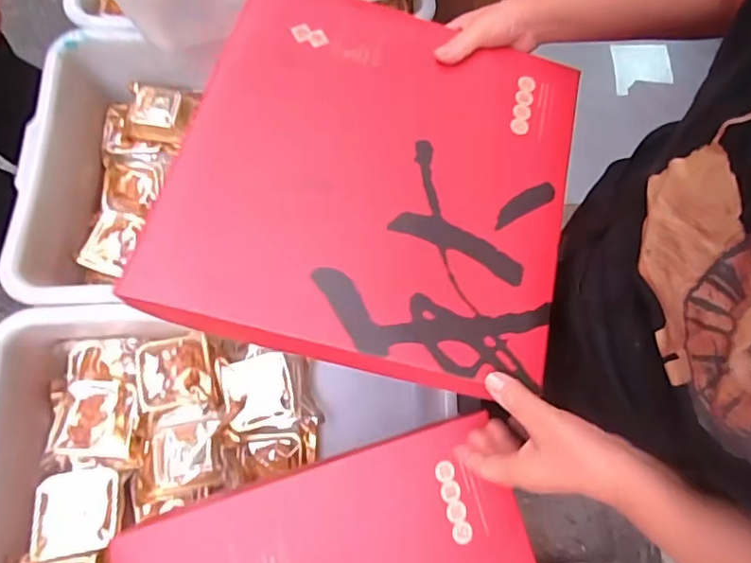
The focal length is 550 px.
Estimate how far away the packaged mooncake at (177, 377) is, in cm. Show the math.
Edge pixels: (136, 378), (213, 365)
True span ≈ 9.3 cm
Span in the image = √((213 - 136)² + (378 - 365)²) = 78 px
Depth = focal length · true span / span in the image = 550 · 9.3 / 78 = 65.6 cm
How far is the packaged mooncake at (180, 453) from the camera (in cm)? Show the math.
Edge pixels: (181, 405), (181, 498)
True span ≈ 10.5 cm
Span in the image = 498 - 405 = 93 px
Depth = focal length · true span / span in the image = 550 · 10.5 / 93 = 62.1 cm
